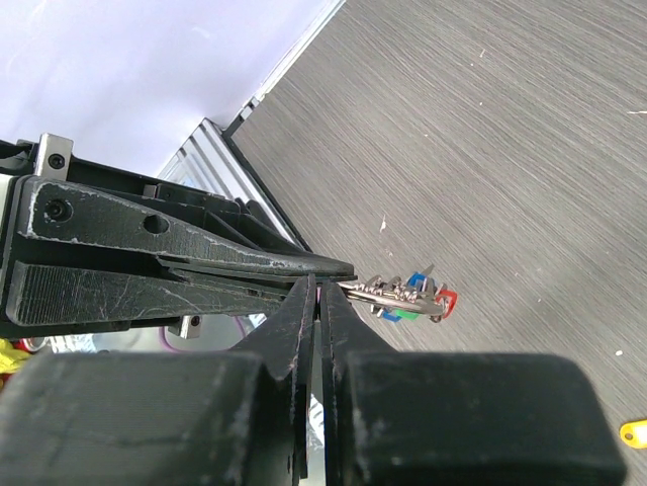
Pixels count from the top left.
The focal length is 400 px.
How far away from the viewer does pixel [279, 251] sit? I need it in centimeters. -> It's roughly 18.8 centimeters from the lens.
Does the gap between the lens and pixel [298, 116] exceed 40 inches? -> no
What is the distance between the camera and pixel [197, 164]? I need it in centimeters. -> 70.3 centimeters from the camera.
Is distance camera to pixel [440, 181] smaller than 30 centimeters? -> no
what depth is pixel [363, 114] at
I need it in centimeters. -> I'd say 55.7 centimeters.
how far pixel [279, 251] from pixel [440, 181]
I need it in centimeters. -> Around 34.7 centimeters, point to point.
